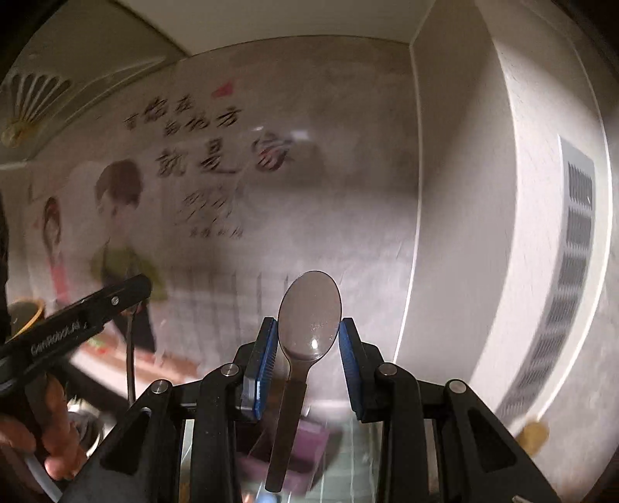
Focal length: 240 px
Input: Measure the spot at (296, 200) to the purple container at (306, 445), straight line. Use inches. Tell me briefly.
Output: Estimated: 13.8 in.
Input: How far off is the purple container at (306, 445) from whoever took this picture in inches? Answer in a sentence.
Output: It's roughly 10.6 in from the lens.
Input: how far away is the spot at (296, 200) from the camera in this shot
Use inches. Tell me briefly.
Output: Looks like 12.5 in.
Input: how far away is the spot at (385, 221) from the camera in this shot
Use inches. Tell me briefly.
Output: Somewhere near 12.3 in.
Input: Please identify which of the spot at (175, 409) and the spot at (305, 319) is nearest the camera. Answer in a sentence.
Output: The closer one is the spot at (175, 409).
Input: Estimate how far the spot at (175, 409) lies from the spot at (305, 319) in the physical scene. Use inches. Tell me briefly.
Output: ~3.4 in
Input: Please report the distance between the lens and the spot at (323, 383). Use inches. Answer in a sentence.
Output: That's 15.5 in.
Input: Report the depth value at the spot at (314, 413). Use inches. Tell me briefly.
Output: 15.9 in, roughly.
